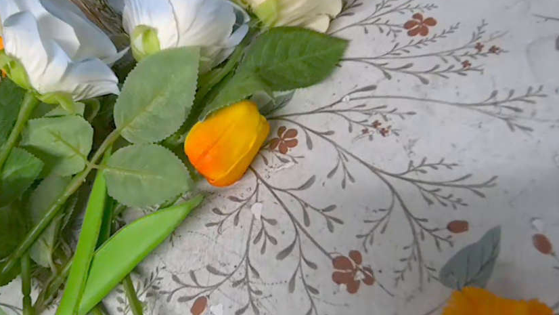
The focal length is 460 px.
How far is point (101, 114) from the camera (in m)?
0.273
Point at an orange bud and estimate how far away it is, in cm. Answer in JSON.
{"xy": [226, 139], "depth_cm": 23.1}
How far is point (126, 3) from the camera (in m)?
0.253
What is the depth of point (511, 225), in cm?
19.3
